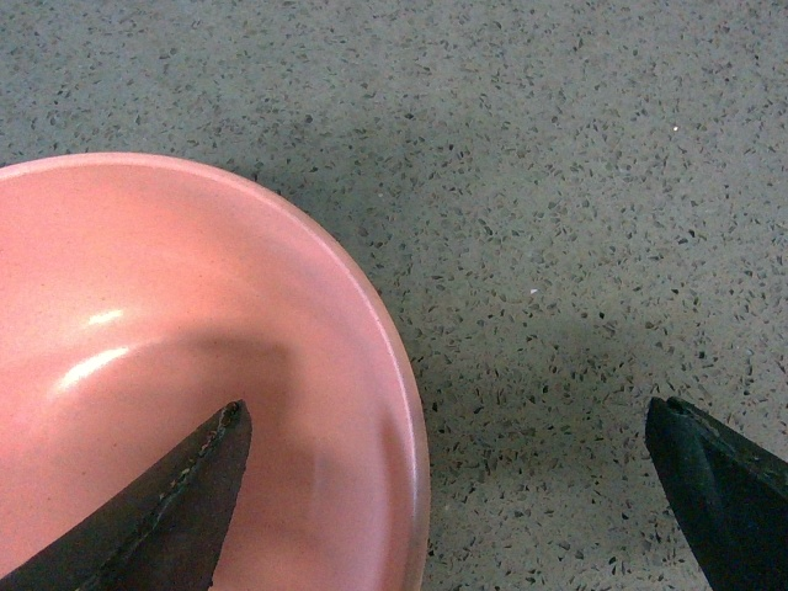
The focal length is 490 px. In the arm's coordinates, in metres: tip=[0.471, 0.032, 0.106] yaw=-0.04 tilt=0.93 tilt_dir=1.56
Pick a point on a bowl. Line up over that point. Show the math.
Bowl: pixel (170, 292)
Where the gripper would land: (433, 411)
Offset right in the picture ≈ -0.072 m
Offset up in the picture ≈ 0.036 m
Picture right, in the arm's axes = (cos(yaw), sin(yaw)) = (cos(-0.04), sin(-0.04)) = (0.999, -0.040)
Picture up, in the arm's axes = (-sin(yaw), cos(yaw)) = (0.040, 0.999)
Move = offset right × picture right + offset up × picture up = -0.072 × (0.999, -0.040) + 0.036 × (0.040, 0.999) = (-0.070, 0.039) m
New position = tip + move = (0.471, 0.032) + (-0.070, 0.039) = (0.401, 0.071) m
Distance to move = √((-0.070)² + 0.039²) = 0.080 m
Already lined up (within 0.02 m)? 0.080 ≥ 0.02, so no
